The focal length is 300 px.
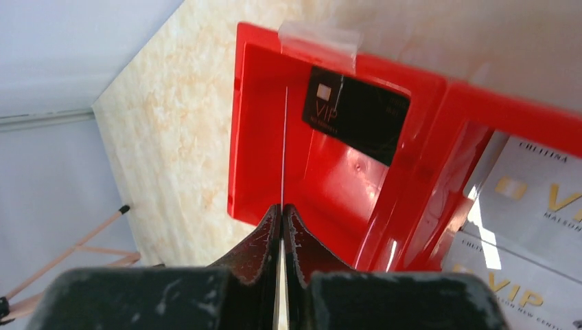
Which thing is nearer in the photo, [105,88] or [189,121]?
[189,121]

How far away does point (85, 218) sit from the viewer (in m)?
0.842

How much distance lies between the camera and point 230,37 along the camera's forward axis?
0.302 m

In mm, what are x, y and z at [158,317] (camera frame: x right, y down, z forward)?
(-13, 15, 30)

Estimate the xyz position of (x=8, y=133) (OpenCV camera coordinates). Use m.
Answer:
(-0.726, -0.086, 0.753)

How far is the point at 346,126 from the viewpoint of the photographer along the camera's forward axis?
200mm

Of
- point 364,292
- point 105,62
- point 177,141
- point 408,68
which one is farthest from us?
point 105,62

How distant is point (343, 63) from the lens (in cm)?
12.9

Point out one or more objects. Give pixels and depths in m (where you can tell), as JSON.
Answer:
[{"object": "black card", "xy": [355, 113], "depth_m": 0.192}, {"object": "pinched card", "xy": [285, 137]}, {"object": "red bin", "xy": [239, 124], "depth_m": 0.195}]

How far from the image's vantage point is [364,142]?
194 millimetres

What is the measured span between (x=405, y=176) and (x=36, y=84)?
707 millimetres

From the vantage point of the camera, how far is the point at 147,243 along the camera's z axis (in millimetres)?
778

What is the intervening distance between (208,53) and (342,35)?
0.834 ft

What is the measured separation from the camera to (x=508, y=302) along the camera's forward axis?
170 mm

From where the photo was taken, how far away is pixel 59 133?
2.680 ft

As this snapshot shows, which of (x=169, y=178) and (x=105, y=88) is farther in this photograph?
(x=105, y=88)

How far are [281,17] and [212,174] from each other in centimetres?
23.2

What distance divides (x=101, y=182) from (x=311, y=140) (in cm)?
85.1
